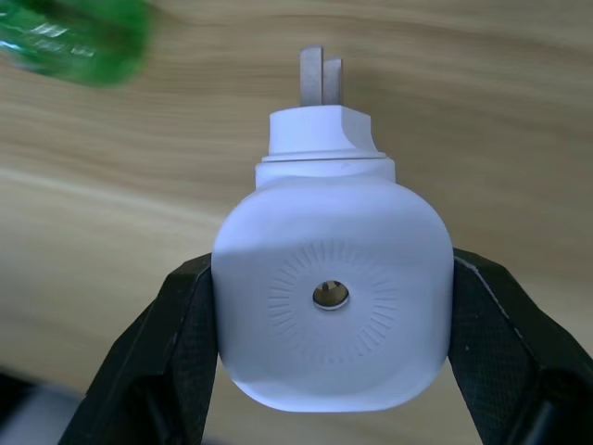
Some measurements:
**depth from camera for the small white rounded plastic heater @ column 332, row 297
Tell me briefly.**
8.6 centimeters, roughly.

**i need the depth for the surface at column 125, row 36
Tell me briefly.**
Roughly 12.0 centimeters.

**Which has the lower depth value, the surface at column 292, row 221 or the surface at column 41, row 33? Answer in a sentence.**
The surface at column 292, row 221 is nearer.

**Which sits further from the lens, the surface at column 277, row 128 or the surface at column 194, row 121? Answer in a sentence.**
That's the surface at column 194, row 121.

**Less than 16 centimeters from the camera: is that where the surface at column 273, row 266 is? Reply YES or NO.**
YES

